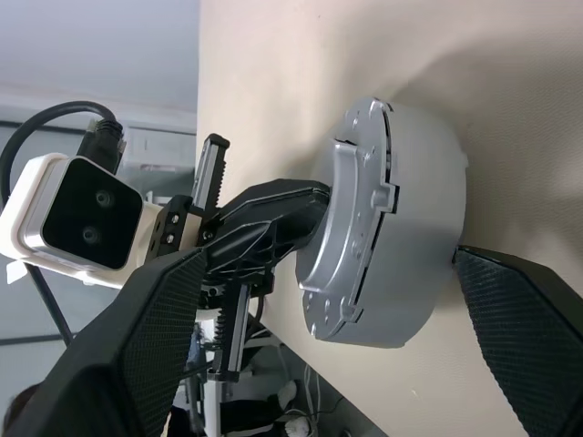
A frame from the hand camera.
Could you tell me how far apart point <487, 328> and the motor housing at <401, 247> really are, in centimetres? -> Roughly 2.7 cm.
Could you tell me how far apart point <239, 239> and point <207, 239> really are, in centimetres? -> Roughly 2.8 cm.
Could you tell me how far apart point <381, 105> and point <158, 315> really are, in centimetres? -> Roughly 7.9 cm.
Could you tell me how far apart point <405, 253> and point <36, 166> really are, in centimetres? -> Roughly 13.8 cm.
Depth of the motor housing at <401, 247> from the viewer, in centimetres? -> That's 9.0 cm.
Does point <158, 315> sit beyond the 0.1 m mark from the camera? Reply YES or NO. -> NO
